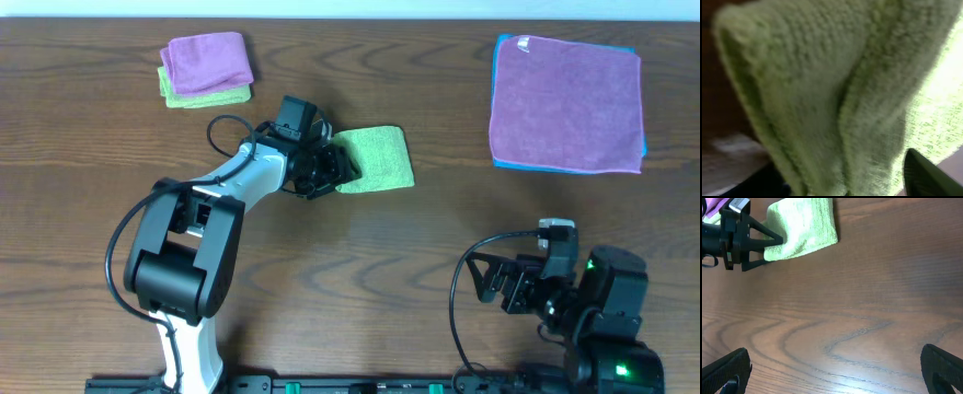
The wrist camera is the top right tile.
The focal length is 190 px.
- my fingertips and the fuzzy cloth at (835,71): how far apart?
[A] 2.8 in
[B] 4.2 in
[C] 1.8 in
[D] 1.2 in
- C
